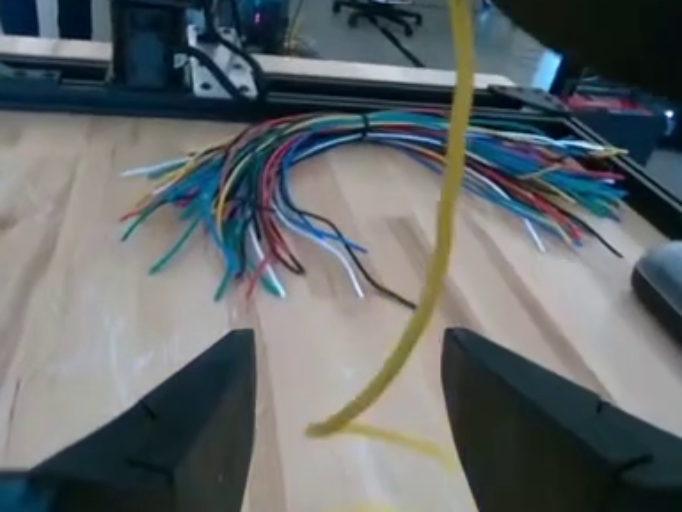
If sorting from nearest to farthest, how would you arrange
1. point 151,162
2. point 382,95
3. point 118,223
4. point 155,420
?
point 155,420 < point 118,223 < point 151,162 < point 382,95

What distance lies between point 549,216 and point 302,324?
8.30 inches

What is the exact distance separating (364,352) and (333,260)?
69mm

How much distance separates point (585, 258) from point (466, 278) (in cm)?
8.9

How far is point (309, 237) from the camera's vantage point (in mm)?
328

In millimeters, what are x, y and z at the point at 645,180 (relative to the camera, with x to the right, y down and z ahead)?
(220, -55, 435)

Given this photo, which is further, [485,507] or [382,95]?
[382,95]

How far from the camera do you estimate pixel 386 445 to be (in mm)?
224

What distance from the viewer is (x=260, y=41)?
6.601ft

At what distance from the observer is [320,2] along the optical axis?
374.5 cm

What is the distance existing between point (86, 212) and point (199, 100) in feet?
0.497

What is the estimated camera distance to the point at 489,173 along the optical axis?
0.429 meters

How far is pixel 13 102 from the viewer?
0.400m

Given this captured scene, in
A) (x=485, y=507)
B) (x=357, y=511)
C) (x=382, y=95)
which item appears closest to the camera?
(x=485, y=507)

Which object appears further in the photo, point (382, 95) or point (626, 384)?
point (382, 95)

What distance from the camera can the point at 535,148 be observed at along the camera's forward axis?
1.486 ft

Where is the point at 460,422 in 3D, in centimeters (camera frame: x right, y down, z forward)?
(2.0, 2.8, 9.7)

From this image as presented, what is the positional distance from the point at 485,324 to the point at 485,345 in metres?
0.205

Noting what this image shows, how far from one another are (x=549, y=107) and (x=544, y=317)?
282 mm

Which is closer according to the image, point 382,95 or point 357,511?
point 357,511

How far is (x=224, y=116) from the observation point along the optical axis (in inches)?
17.28

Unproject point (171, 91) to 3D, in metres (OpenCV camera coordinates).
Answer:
(-0.128, -0.124, 0.426)

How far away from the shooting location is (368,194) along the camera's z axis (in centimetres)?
38.6
